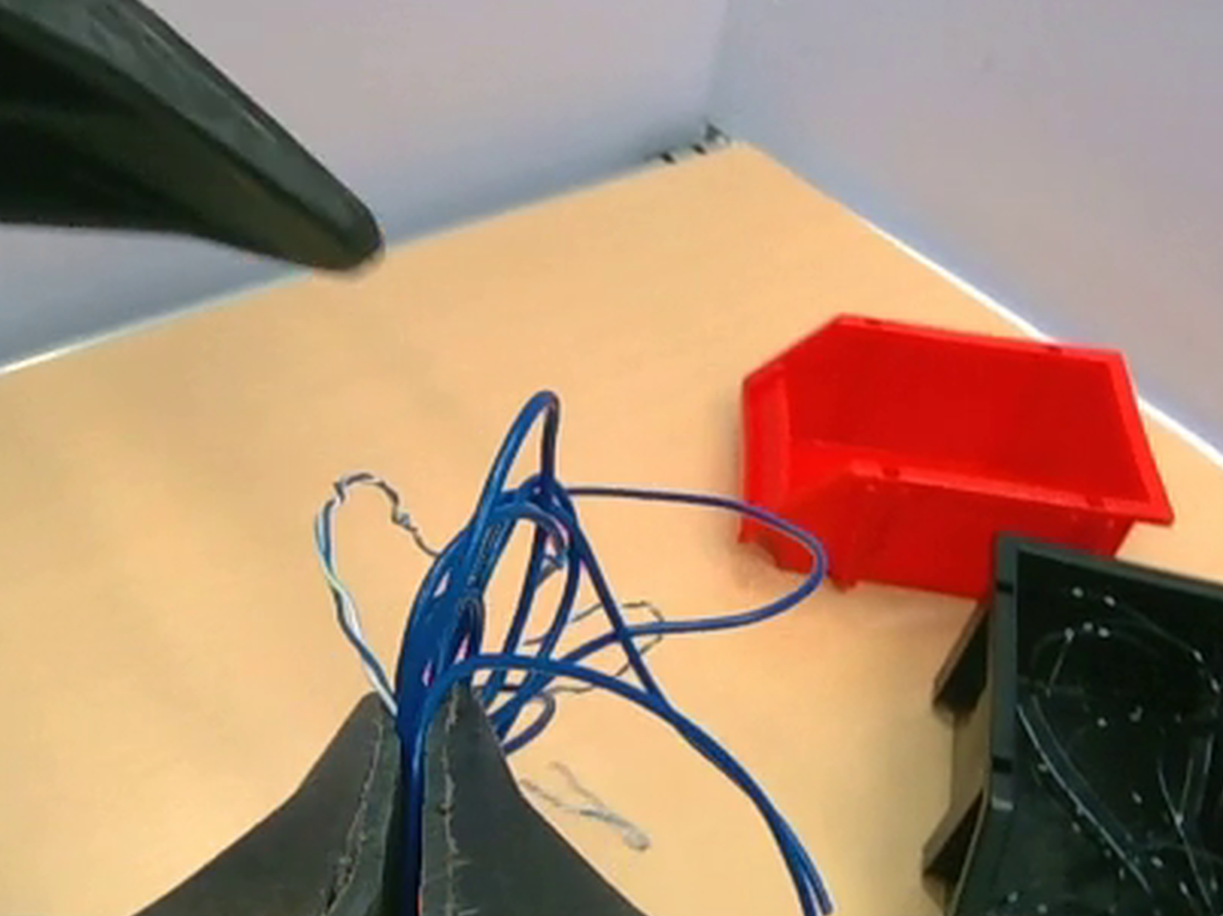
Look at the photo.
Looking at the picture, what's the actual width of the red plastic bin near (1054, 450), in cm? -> Just about 18 centimeters.
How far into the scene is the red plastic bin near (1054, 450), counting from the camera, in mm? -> Its depth is about 583 millimeters.
